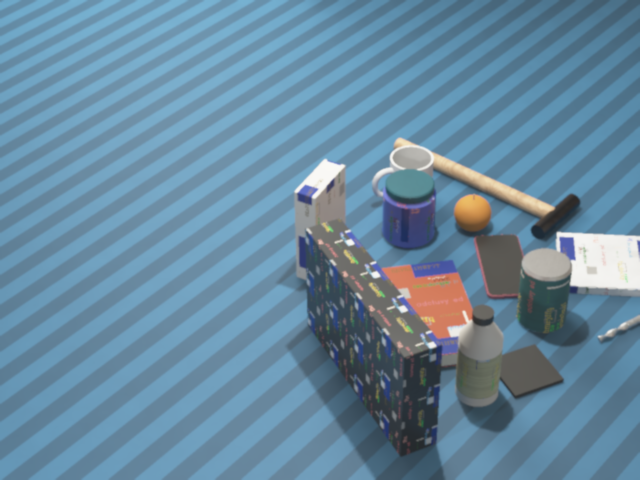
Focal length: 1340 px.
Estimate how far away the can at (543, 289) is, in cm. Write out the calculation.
Physical span ≈ 12.6 cm
Edge pixels: (538, 332), (549, 249)
Span in pixels = sqrt((549 - 538)^2 + (332 - 249)^2) = 84 px
Depth = focal length * physical span / span in pixels = 1340 * 12.6 / 84 = 201.0 cm
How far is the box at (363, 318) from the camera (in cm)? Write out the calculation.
Physical span ≈ 33.0 cm
Edge pixels: (305, 235), (437, 423)
Span in pixels = sqrt((437 - 305)^2 + (423 - 235)^2) = 230 px
Depth = focal length * physical span / span in pixels = 1340 * 33.0 / 230 = 192.3 cm
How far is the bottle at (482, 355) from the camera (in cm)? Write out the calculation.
Physical span ≈ 6.0 cm
Edge pixels: (457, 353), (501, 357)
Span in pixels = sqrt((501 - 457)^2 + (357 - 353)^2) = 44 px
Depth = focal length * physical span / span in pixels = 1340 * 6.0 / 44 = 182.7 cm
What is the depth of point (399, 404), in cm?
176.9
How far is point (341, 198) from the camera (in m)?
2.092
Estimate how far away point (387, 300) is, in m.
1.791
